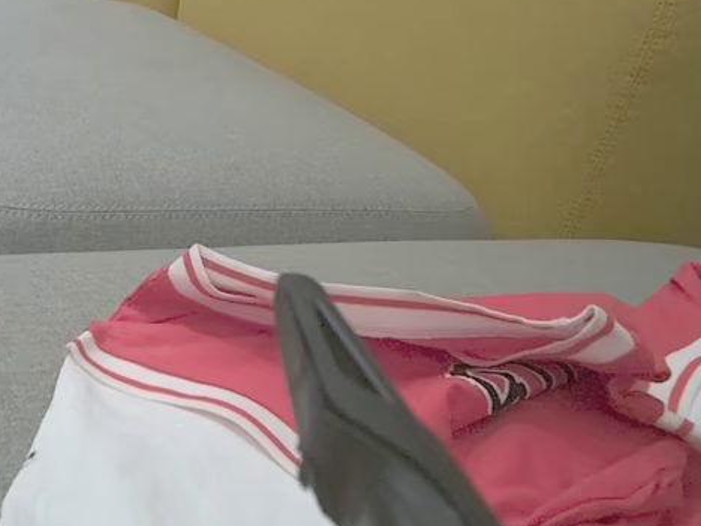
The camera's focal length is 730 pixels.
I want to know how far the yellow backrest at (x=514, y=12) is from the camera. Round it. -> I'd say 84 centimeters.
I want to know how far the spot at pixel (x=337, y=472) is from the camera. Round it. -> I'd say 9 centimeters.
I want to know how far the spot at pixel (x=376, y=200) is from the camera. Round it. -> I'd say 71 centimeters.
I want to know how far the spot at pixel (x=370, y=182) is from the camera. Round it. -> I'd say 72 centimeters.
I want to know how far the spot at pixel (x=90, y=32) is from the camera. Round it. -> I'd say 101 centimeters.
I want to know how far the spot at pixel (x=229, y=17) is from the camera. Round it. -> I'd say 135 centimeters.
